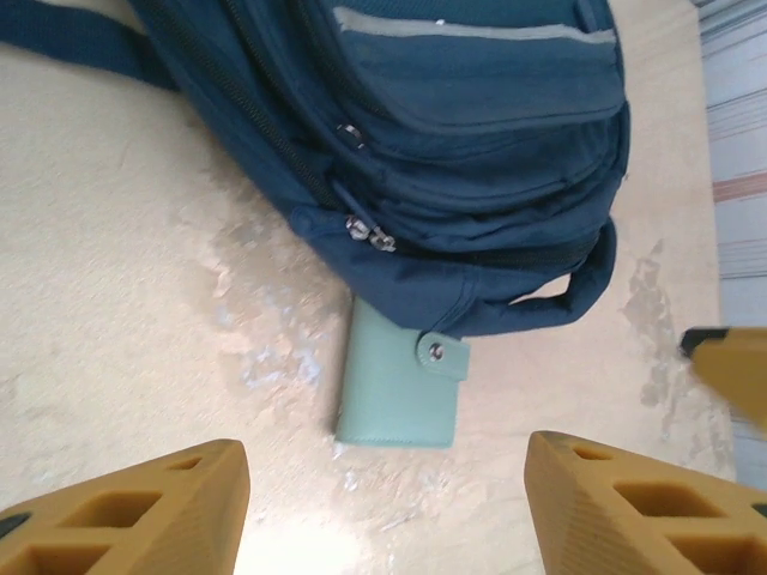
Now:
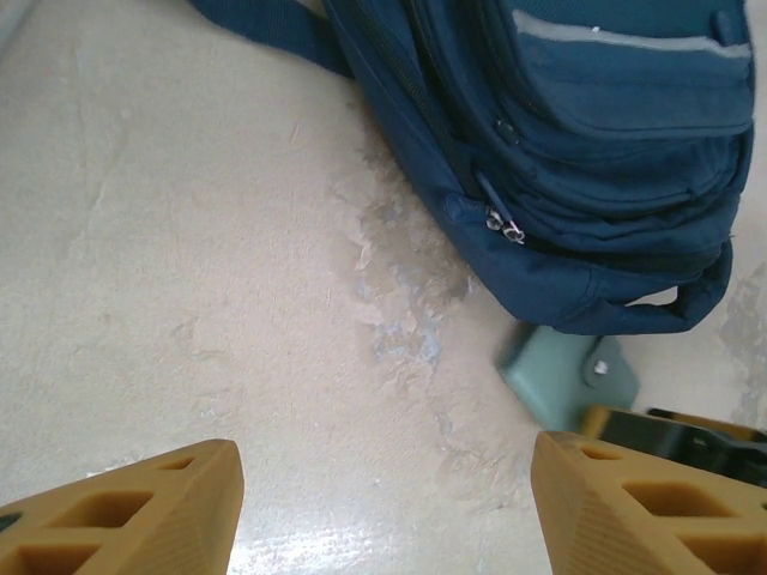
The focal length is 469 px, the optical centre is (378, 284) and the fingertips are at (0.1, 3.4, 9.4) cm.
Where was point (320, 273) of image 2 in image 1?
[171, 306]
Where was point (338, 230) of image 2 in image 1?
[188, 258]
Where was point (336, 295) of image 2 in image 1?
[192, 327]
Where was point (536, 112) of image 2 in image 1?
[377, 112]
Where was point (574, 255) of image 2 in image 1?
[446, 257]
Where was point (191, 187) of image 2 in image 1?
out of view
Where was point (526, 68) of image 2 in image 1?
[355, 68]
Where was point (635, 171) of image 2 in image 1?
[503, 165]
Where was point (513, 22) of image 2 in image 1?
[335, 20]
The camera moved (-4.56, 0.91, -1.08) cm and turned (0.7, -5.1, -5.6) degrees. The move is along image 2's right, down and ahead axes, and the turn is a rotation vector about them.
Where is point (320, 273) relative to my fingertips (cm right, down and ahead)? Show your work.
Match in image 1: (171, 306)
Lens distortion: small
Corrected for the turn = (171, 306) rotated by (-0.7, 5.1, 5.6) degrees = (218, 293)
Parallax in x = 218 - 320 = -102 px
Pixels from centre = 218 - 378 = -160 px
Depth = (focal length * move right - pixels from centre * move ahead) / parallax = (469 * (-4.56) - (-160) * (-1.08)) / (-102) = (-2138.64 - 172.8) / (-102) = -2311.44 / (-102) = 22.7 cm
Right of the camera = (x - centre x) * depth / focal length = (320 - 378) * 22.7 / 469 = -2.8 cm
Down from the camera = (y - centre y) * depth / focal length = (273 - 284) * 22.7 / 469 = -0.5 cm
From the fingertips = (right, down, depth) - fingertips = (-2.8, -0.5, 22.7) - (0.1, 3.4, 9.4) = (-2.9, -3.9, 13.3) cm
Is that point where the fingertips would close? no
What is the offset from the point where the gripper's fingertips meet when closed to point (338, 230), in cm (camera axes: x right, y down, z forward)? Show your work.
Match in image 1: (188, 258)
Lens distortion: small
Corrected for the turn = (188, 258) rotated by (-0.7, 5.1, 5.6) degrees = (238, 249)
Parallax in x = 238 - 338 = -100 px
Pixels from centre = 238 - 378 = -140 px
Depth = (focal length * move right - pixels from centre * move ahead) / parallax = (469 * (-4.56) - (-140) * (-1.08)) / (-100) = (-2138.64 - 151.2) / (-100) = -2289.84 / (-100) = 22.9 cm
Right of the camera = (x - centre x) * depth / focal length = (338 - 378) * 22.9 / 469 = -2.0 cm
Down from the camera = (y - centre y) * depth / focal length = (230 - 284) * 22.9 / 469 = -2.6 cm
From the fingertips = (right, down, depth) - fingertips = (-2.0, -2.6, 22.9) - (0.1, 3.4, 9.4) = (-2.1, -6.0, 13.5) cm
Is that point where the fingertips would close? no
